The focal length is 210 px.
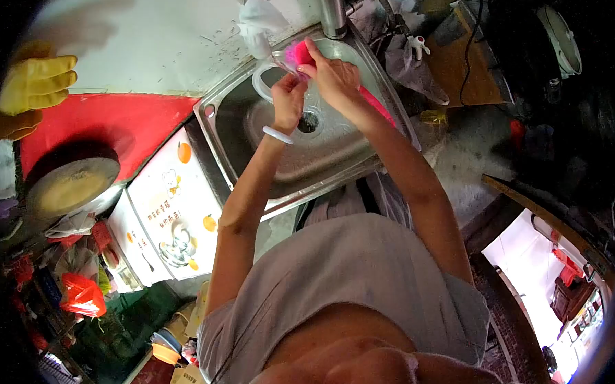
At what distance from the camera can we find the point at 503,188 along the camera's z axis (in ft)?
3.350

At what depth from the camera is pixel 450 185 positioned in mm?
1141

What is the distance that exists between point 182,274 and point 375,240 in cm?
84.0

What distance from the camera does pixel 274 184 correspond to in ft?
2.379

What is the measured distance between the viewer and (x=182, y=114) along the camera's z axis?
50.9 centimetres

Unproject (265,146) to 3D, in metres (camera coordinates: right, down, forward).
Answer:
(-0.072, -0.077, 0.350)

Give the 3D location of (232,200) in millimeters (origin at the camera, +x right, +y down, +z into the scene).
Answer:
(-126, 14, 339)

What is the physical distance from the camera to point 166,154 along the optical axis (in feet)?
1.961

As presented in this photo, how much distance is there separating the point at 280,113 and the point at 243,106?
356mm

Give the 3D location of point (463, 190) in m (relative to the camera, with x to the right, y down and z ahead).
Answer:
(1.032, -0.008, 1.113)

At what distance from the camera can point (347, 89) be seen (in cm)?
29.5

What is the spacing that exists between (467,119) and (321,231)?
128.3 centimetres

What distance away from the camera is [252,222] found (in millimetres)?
349

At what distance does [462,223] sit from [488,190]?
0.306 m

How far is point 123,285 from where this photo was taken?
2.791 feet

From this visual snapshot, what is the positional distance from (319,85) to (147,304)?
2810mm

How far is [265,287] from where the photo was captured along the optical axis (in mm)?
246

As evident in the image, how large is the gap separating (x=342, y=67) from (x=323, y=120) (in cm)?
34.9
